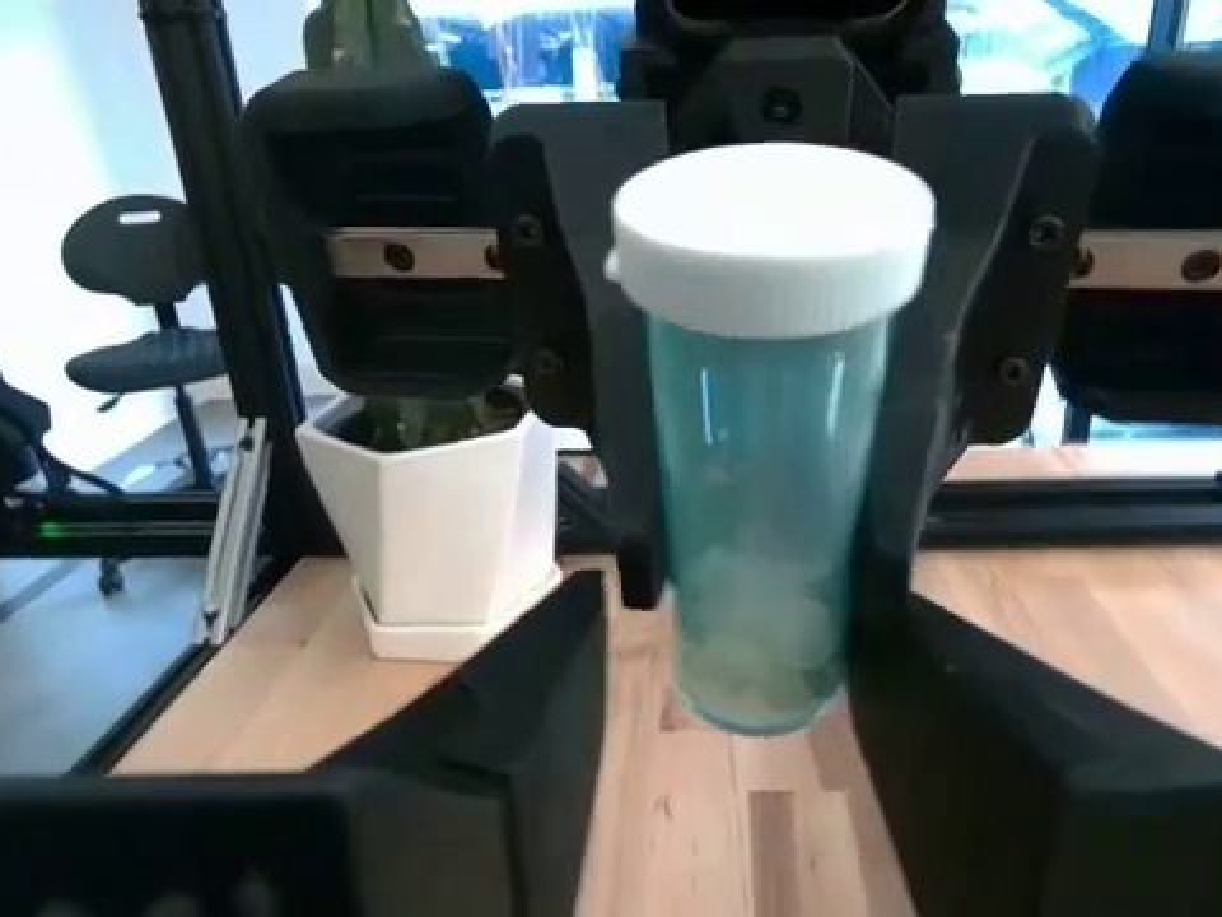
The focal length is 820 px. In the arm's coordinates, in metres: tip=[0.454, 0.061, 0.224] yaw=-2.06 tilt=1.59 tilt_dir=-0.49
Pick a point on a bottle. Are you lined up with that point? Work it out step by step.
Bottle: at (765, 459)
Spot straight below the gripper: (735, 598)
Error right in the image ≈ 0.001 m
Error up in the image ≈ -0.017 m (measured parallel to the ground, though from here the point appears above the landing spot)
Image right, in the arm's axes = (cos(yaw), sin(yaw)) = (cos(-2.06), sin(-2.06)) = (-0.470, -0.883)
Image up, in the arm's axes = (-sin(yaw), cos(yaw)) = (0.883, -0.470)
Move = error right × image right + error up × image up = 0.001 × (-0.470, -0.883) + (-0.017) × (0.883, -0.470) = (-0.015, 0.007) m
Goal = tip + move = (0.454, 0.061) + (-0.015, 0.007) = (0.439, 0.068) m
Length of the move = √((-0.015)² + 0.007²) = 0.017 m
Lined up (within 0.02 m)? 0.017 < 0.02, so yes
